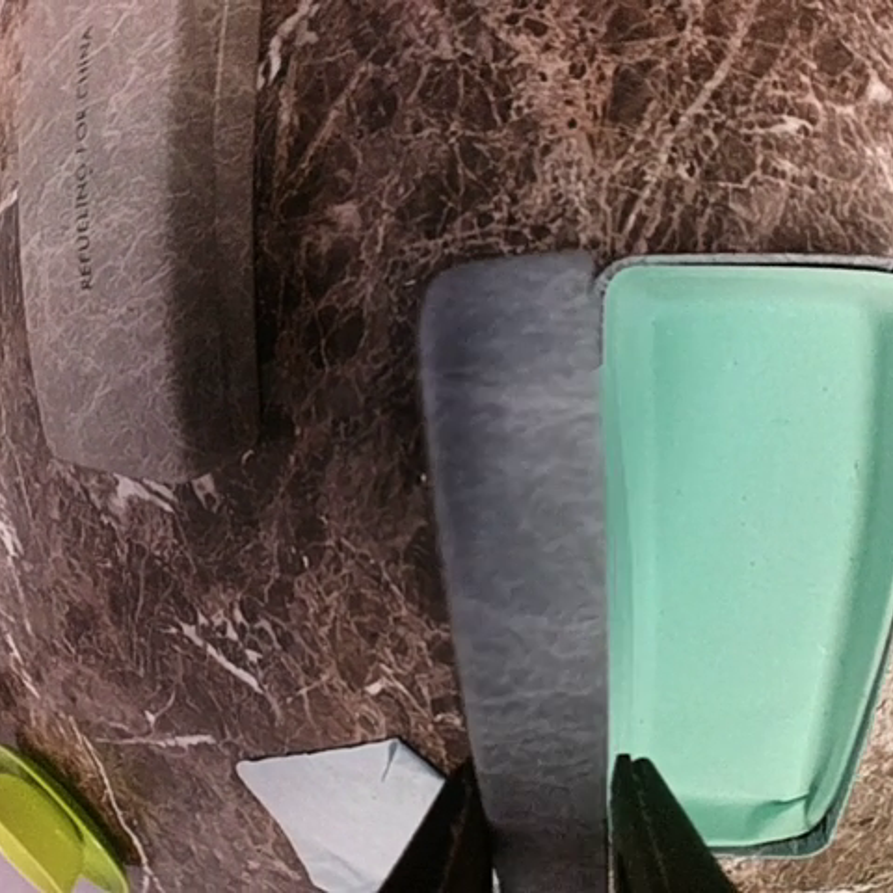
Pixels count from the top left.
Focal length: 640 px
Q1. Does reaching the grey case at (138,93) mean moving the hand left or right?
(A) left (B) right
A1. A

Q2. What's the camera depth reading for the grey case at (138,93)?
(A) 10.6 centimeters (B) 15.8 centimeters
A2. A

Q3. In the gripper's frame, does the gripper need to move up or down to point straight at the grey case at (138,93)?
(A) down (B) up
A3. B

